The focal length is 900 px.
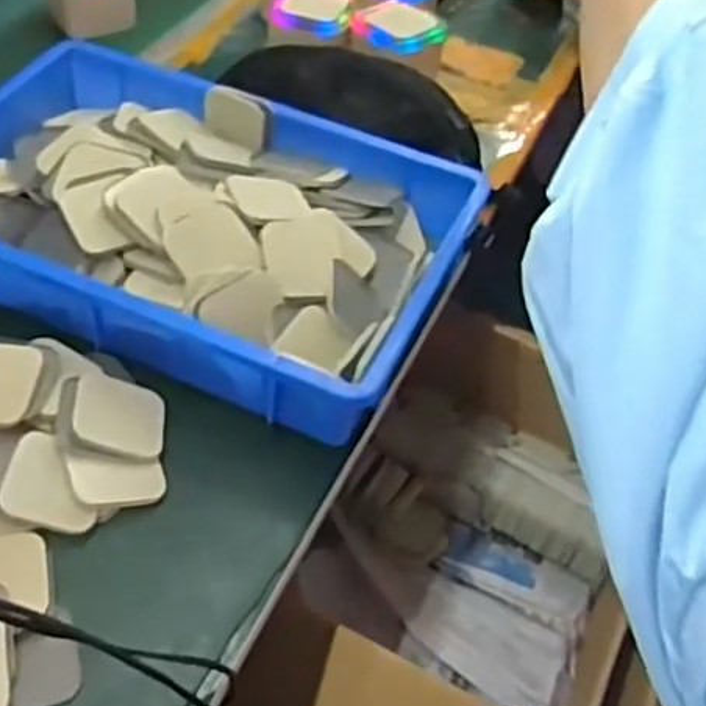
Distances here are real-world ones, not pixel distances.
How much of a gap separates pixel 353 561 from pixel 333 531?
0.04 meters

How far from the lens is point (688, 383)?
0.26 m

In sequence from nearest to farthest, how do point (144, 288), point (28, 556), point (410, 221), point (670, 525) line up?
point (670, 525)
point (28, 556)
point (144, 288)
point (410, 221)

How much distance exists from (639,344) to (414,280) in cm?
43.2

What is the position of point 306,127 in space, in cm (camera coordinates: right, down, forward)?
(-4.3, -20.7, 83.0)

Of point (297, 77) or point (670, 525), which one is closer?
point (670, 525)

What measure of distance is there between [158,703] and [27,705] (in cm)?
7.5

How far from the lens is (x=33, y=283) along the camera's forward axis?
2.253 feet

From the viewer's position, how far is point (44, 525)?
0.59m

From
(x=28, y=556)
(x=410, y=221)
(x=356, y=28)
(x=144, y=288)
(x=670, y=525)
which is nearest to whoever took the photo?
(x=670, y=525)

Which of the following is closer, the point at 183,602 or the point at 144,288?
the point at 183,602

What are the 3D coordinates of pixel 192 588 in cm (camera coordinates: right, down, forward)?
(-10.6, 15.6, 59.3)

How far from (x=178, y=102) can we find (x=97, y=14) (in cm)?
27.1

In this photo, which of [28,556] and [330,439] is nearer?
[28,556]

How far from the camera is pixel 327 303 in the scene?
26.75 inches

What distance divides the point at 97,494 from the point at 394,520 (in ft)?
1.52

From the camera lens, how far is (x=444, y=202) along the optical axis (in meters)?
0.82

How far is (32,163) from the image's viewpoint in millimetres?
764

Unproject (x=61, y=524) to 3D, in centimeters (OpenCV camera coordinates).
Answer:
(-19.3, 11.4, 58.8)

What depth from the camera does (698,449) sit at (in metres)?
0.25

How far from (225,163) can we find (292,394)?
267mm

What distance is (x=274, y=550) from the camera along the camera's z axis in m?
0.61

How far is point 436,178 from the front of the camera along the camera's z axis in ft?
2.69
